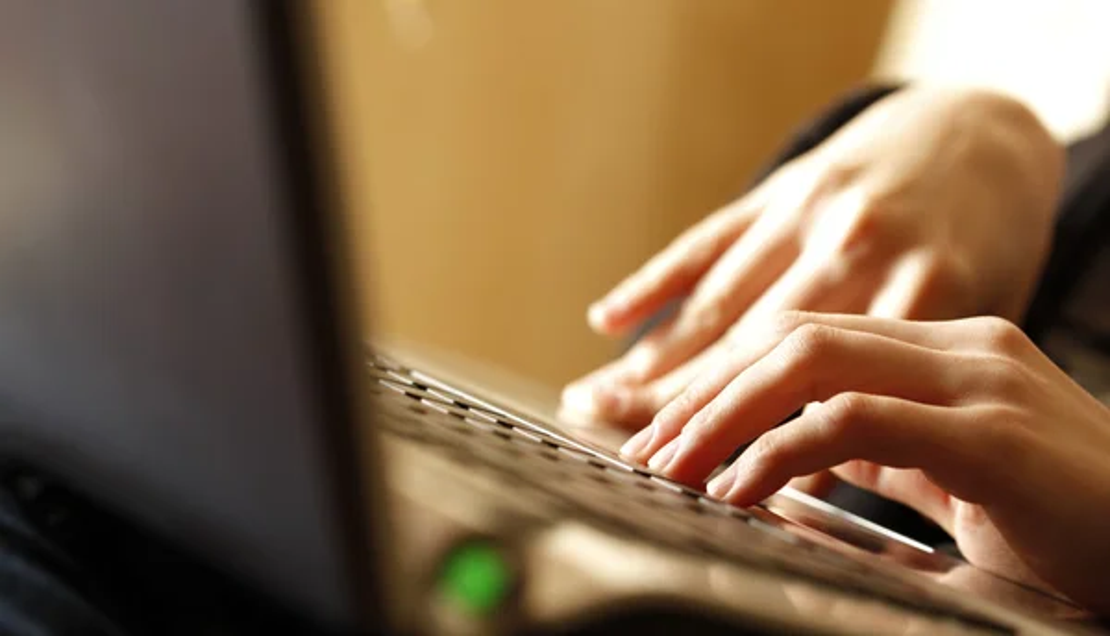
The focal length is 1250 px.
Tell me how wide the green indicator light at (476, 577) is.

approximately 0.5 in

how far away is the green indicator light at (476, 577) from the camera in this shot

approximately 9.1 in

